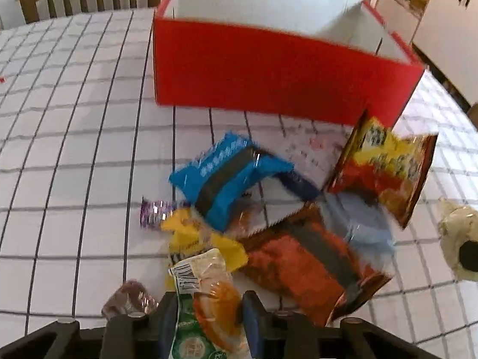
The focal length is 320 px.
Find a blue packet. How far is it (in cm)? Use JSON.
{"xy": [213, 179], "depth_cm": 24.5}
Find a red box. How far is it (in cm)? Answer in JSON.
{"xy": [242, 40], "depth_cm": 25.3}
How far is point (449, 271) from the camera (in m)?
0.252
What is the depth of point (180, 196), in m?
0.272
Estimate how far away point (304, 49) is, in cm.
25.3
